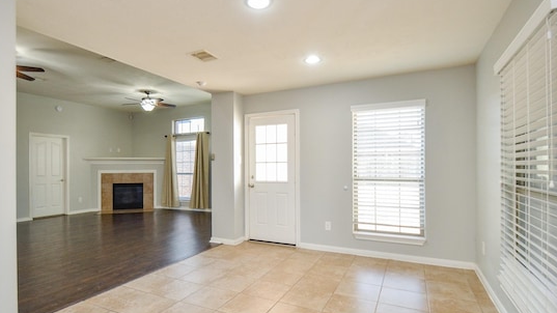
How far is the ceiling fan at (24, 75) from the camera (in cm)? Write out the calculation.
Edges: (15, 67), (45, 71)
Actual size ≈ 40.0 cm
Size in the image = √((45 − 15)² + (71 − 67)²) = 30 px
Focal length ≈ 300 px
Depth = focal length × actual size / size in the image = 300 × 40.0 / 30 = 400.0 cm
